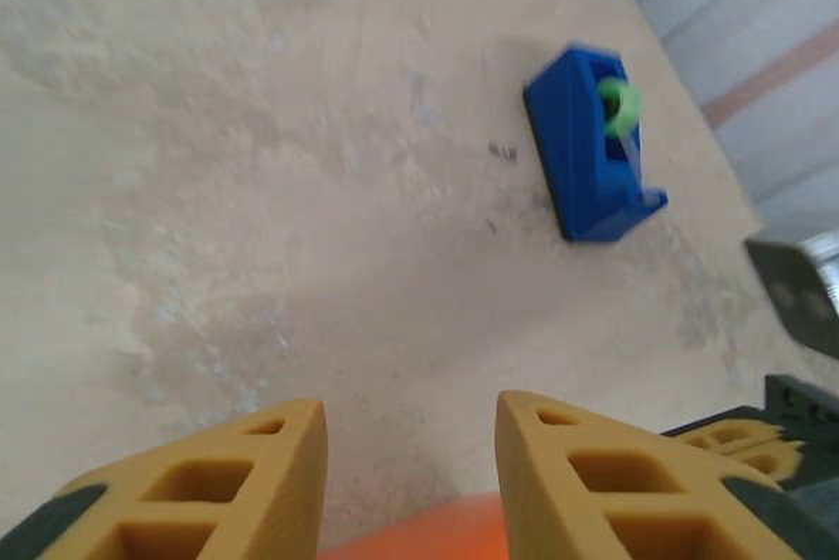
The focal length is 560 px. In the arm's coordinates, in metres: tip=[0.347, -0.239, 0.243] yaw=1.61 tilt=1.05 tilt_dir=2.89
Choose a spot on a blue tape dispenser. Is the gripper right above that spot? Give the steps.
Blue tape dispenser: at (585, 157)
Going straight down, the gripper lands at: (199, 491)
Offset right in the image ≈ 0.241 m
Offset up in the image ≈ 0.241 m
Image right, in the arm's axes = (cos(yaw), sin(yaw)) = (cos(1.61), sin(1.61)) = (-0.039, 0.999)
Image up, in the arm's axes = (-sin(yaw), cos(yaw)) = (-0.999, -0.039)
Move = offset right · image right + offset up · image up = 0.241 · (-0.039, 0.999) + 0.241 · (-0.999, -0.039) = (-0.250, 0.231) m
Target = tip + move = (0.347, -0.239) + (-0.250, 0.231) = (0.097, -0.008) m
Length of the move = √((-0.250)² + 0.231²) = 0.340 m
Lined up (within 0.02 m)? 0.340 ≥ 0.02, so no
